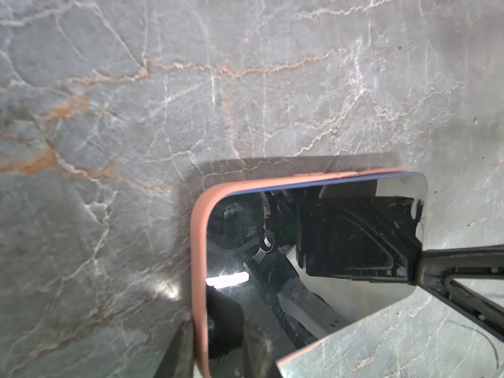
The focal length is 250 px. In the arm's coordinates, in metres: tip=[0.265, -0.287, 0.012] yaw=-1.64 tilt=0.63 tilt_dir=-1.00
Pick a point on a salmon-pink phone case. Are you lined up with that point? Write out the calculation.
Salmon-pink phone case: pixel (220, 190)
Spot straight below the gripper: (213, 330)
Offset right in the image ≈ 0.002 m
Offset up in the image ≈ 0.050 m
Image right, in the arm's axes = (cos(yaw), sin(yaw)) = (cos(-1.64), sin(-1.64)) = (-0.069, -0.998)
Image up, in the arm's axes = (-sin(yaw), cos(yaw)) = (0.998, -0.069)
Move = offset right × image right + offset up × image up = 0.002 × (-0.069, -0.998) + 0.050 × (0.998, -0.069) = (0.050, -0.005) m
Target = tip + move = (0.265, -0.287) + (0.050, -0.005) = (0.315, -0.292) m
Length of the move = √(0.050² + (-0.005)²) = 0.050 m
Lined up (within 0.02 m)? 0.050 ≥ 0.02, so no
